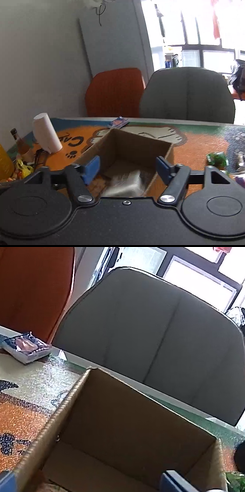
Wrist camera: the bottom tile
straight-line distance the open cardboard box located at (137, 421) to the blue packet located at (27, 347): 23.5 cm
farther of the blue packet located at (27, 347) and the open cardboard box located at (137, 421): the blue packet
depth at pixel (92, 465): 33.9 cm
